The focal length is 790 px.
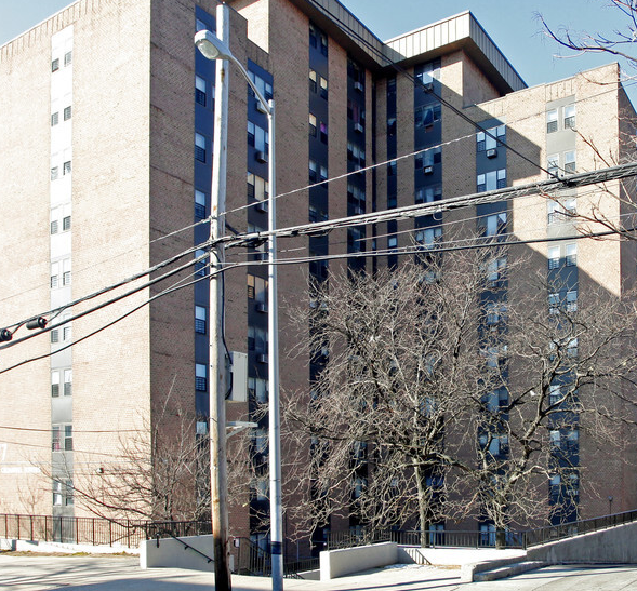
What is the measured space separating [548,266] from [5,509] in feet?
98.1

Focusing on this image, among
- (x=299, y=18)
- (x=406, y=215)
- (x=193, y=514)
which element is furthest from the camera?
(x=299, y=18)

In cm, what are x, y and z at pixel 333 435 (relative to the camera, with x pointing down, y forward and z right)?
(407, 2341, 45)

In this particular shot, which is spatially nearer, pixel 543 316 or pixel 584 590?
pixel 584 590

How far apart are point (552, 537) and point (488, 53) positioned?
36.0 meters

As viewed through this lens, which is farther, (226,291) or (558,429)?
(226,291)

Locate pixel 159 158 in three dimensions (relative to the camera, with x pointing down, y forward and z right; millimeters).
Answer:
(-5822, 33552, -6717)

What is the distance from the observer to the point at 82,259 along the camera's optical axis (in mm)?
35031

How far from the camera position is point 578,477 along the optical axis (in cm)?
2751

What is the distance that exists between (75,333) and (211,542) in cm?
1621

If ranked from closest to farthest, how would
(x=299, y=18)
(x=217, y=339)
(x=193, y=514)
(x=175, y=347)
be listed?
(x=217, y=339) < (x=193, y=514) < (x=175, y=347) < (x=299, y=18)

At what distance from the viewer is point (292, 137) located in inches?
1693

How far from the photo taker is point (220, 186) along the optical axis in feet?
48.2

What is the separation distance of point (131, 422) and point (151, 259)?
646cm

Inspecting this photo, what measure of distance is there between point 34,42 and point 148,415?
20339 mm

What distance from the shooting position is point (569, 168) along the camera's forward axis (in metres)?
44.9

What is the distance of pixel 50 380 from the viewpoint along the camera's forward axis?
117ft

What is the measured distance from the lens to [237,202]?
124 feet

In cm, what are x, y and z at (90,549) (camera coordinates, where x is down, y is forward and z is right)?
(903, 2936, -813)

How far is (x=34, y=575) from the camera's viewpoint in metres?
20.3

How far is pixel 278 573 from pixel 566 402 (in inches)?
596

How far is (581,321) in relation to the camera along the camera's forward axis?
22943 millimetres

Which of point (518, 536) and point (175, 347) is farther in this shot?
point (175, 347)
